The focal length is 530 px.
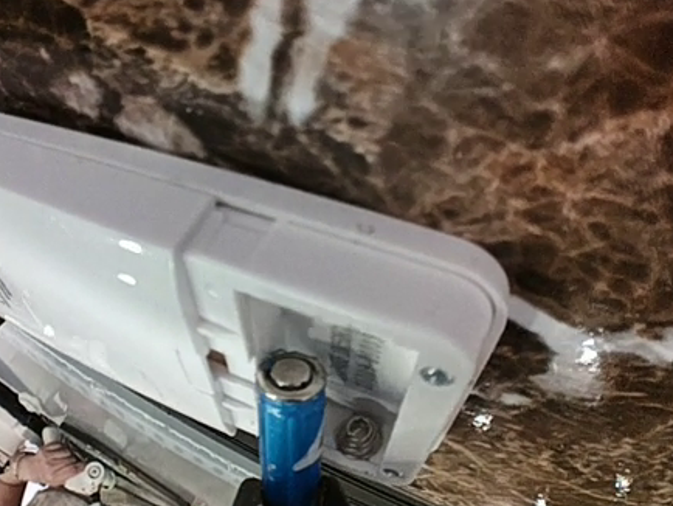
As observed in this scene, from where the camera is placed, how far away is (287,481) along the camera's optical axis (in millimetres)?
83

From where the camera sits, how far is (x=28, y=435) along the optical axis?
775mm

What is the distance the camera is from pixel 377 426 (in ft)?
0.238

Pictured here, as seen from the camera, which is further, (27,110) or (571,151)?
(27,110)

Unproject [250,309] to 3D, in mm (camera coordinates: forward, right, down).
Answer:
(60, -10, 7)

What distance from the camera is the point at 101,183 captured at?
0.061 m

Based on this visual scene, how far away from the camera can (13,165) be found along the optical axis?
0.064 meters

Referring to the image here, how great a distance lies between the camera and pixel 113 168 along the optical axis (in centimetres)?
6.2

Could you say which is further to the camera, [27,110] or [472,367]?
[27,110]

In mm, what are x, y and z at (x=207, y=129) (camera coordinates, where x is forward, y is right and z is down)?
(61, -15, -15)

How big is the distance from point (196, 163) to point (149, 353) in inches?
1.33

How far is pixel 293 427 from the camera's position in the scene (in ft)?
0.240

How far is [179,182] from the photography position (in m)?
0.061

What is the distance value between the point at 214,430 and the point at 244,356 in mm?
133

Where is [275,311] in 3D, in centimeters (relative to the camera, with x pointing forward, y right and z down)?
(5.9, -0.7, 0.6)

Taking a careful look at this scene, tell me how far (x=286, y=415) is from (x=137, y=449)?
313 mm

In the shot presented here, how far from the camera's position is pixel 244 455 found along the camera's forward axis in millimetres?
192

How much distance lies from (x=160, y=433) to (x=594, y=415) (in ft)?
0.664

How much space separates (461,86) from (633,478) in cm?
8.6

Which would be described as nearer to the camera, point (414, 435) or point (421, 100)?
point (421, 100)
